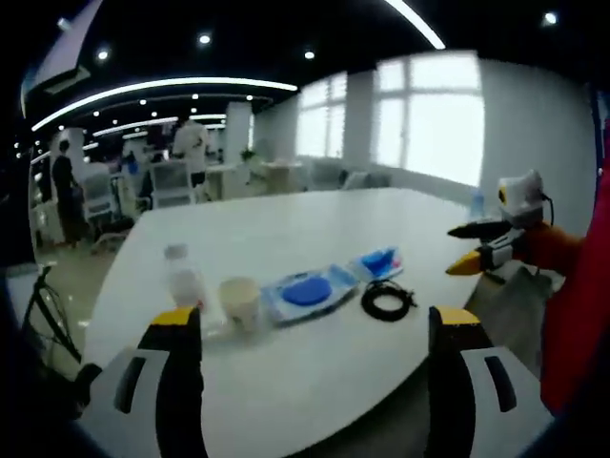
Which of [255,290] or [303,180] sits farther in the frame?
[303,180]

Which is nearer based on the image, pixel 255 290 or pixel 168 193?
pixel 255 290

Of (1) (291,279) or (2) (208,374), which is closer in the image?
(2) (208,374)

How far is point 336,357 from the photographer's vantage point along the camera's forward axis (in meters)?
0.266

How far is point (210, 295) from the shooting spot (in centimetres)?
37.8

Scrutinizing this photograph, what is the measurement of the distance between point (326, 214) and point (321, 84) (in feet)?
12.827

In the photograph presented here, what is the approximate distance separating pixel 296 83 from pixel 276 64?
37.42 inches

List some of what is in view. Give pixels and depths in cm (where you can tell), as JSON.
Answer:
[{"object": "blue disc", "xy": [308, 291], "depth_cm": 40.7}, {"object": "white table", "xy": [315, 229], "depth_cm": 77.1}, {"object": "paper cup", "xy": [239, 301], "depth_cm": 27.4}, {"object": "red sleeve", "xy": [580, 315]}, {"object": "clear plastic bottle", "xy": [184, 283]}, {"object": "smaller blue packet", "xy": [380, 262], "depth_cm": 50.6}]

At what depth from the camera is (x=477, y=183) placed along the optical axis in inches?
67.53

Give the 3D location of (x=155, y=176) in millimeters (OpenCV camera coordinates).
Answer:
(-1543, -469, 1510)

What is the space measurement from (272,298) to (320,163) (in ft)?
8.381

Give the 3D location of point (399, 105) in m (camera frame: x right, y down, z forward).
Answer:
(1.249, -1.695, 2.351)

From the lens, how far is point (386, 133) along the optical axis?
8.740ft

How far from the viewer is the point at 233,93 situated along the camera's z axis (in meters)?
4.259

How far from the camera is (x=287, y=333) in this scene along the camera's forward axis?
310 mm

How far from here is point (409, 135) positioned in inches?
93.06

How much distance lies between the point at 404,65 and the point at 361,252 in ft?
9.994

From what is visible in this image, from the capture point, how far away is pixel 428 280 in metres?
0.464
